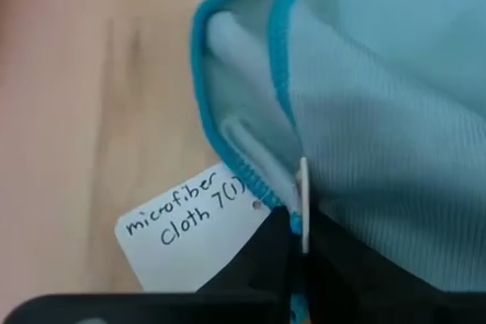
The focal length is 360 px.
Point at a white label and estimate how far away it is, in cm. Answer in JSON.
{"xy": [182, 234], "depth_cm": 10.9}
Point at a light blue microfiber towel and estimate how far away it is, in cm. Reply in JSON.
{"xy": [406, 69], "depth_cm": 11.1}
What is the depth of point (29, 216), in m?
0.12
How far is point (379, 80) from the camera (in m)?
0.10
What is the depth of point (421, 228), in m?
0.10
